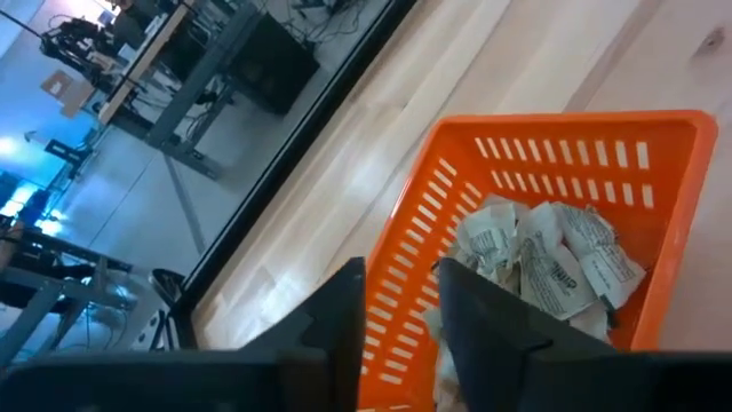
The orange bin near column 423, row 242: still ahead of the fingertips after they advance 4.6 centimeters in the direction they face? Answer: yes
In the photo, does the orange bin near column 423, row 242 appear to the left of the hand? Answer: no
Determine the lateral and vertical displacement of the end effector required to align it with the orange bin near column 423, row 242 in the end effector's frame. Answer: right 1.8 centimeters, down 2.7 centimeters
